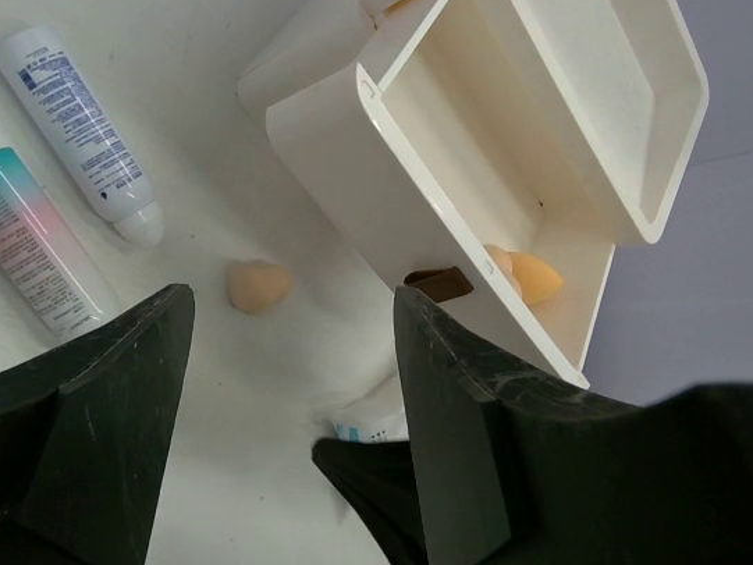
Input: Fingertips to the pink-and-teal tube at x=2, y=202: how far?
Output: Approximately 23.9 centimetres.
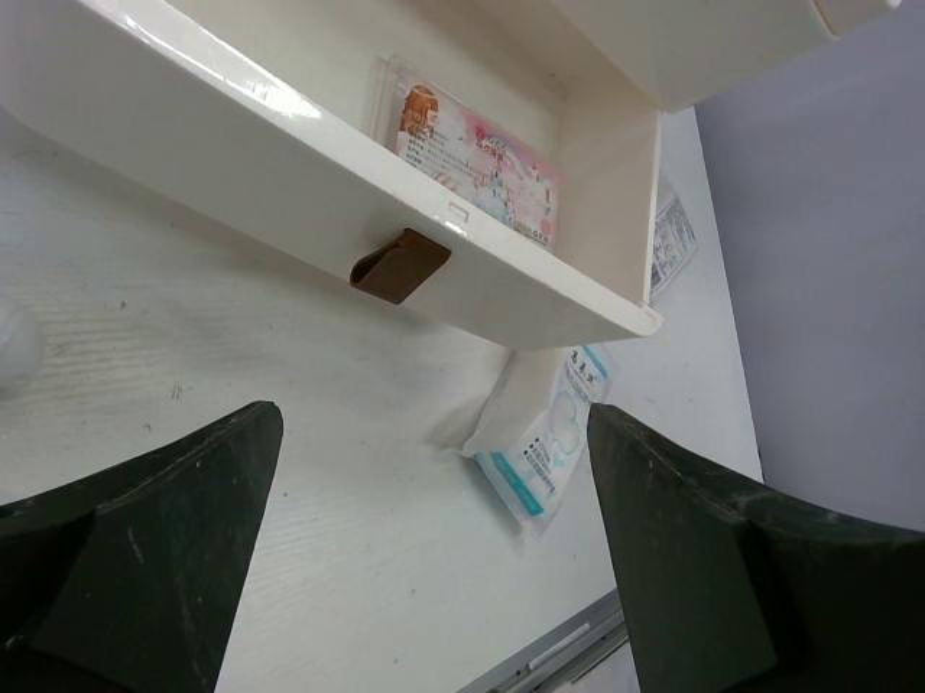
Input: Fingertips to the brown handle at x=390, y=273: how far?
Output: Approximately 7.7 centimetres.
